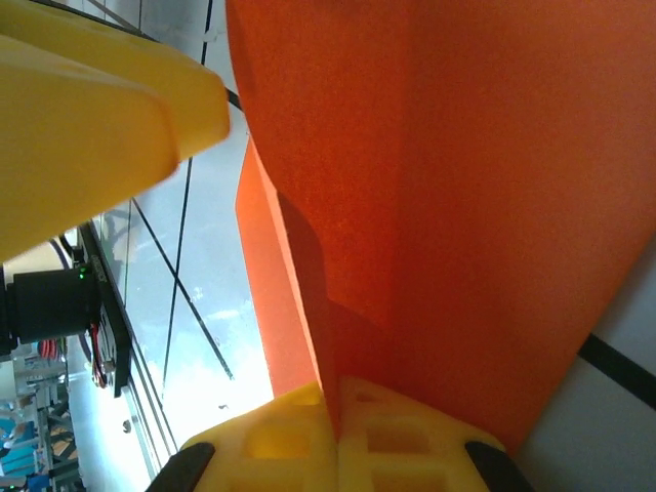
Q1. What distance separates the point at (451, 88) from the camera?
A. 7 inches
B. 3 inches
C. 4 inches
A1. B

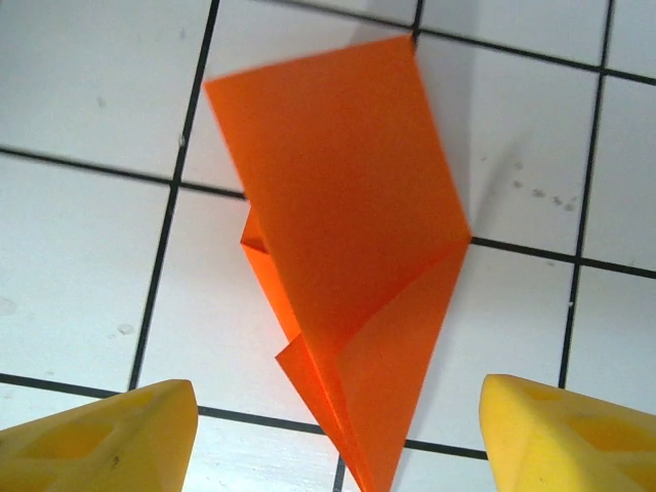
Q2. What distance separates the point at (400, 364) from the camera?
A. 1 inch
B. 7 inches
C. 2 inches
D. 4 inches
A2. B

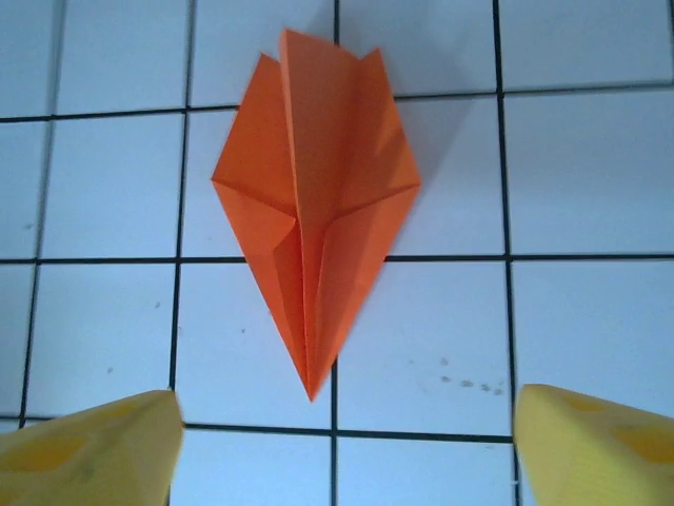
Q3. What distance separates the point at (565, 289) from the camera?
A. 9 inches
B. 5 inches
A3. A

